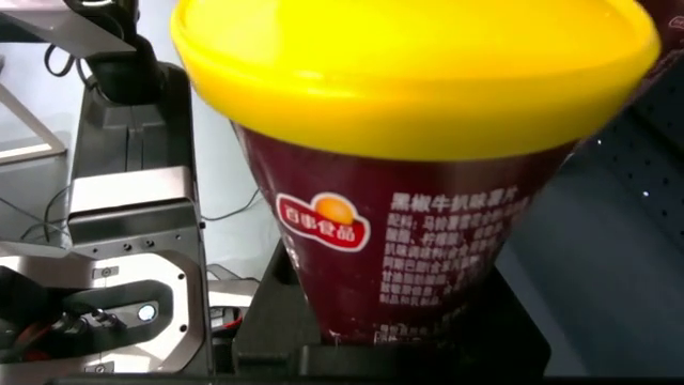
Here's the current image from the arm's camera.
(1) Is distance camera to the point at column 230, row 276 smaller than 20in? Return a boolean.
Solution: False
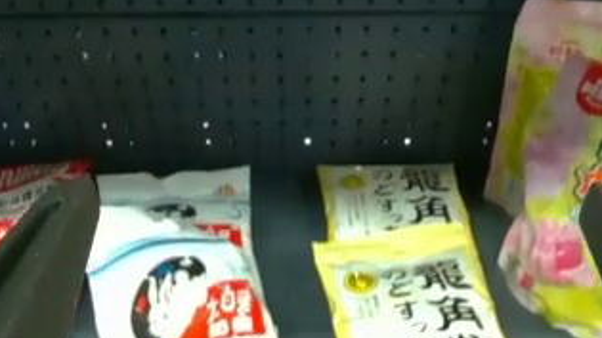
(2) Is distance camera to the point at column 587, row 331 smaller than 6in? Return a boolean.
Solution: False
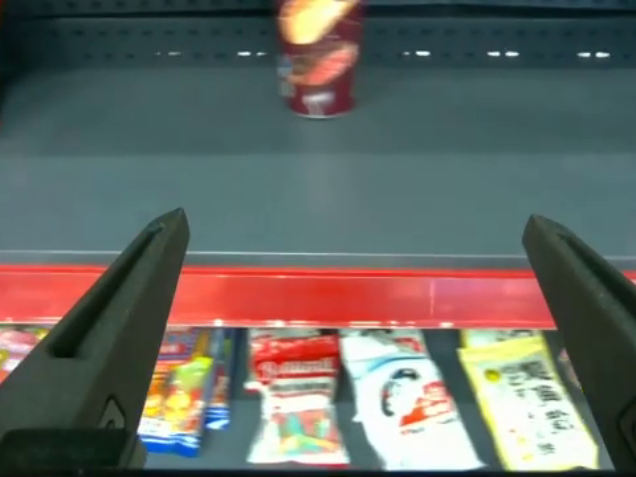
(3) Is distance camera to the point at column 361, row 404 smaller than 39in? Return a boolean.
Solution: True
